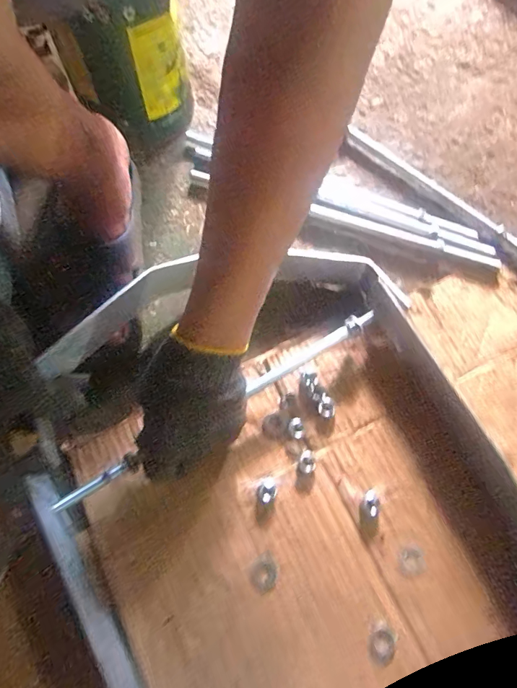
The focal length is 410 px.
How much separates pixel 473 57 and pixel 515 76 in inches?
3.11

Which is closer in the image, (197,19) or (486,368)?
(486,368)

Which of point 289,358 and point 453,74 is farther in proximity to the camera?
point 453,74

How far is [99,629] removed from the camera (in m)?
0.34

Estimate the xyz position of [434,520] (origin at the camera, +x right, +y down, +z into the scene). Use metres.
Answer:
(0.179, 0.180, 0.415)

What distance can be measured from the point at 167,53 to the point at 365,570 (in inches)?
24.92

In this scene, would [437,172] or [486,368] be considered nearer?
[486,368]

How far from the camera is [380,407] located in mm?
457

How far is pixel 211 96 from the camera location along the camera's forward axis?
2.160ft

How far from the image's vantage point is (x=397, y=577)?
396mm

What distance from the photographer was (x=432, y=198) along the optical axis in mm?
581

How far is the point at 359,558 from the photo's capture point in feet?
1.32

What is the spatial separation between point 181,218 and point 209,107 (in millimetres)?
226

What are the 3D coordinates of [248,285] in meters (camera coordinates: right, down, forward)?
(-0.008, -0.047, 0.325)

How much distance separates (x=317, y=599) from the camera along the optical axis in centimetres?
38.8

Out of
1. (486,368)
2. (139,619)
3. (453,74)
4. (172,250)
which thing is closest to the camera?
(139,619)

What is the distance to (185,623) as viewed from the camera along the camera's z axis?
376mm

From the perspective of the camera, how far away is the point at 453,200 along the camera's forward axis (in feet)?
1.89

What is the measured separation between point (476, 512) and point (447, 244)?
0.33 metres

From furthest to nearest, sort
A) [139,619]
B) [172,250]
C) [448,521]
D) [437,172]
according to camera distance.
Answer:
[437,172] > [172,250] > [448,521] > [139,619]

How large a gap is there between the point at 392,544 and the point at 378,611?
60 millimetres

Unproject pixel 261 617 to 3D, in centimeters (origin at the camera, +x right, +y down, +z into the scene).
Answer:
(0.3, 25.6, 38.0)

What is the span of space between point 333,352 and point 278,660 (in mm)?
308
